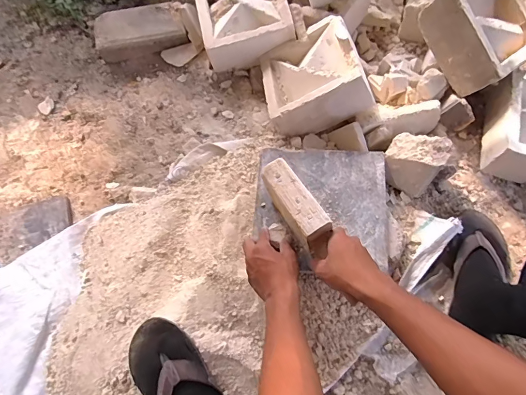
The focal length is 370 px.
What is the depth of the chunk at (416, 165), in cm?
74.0
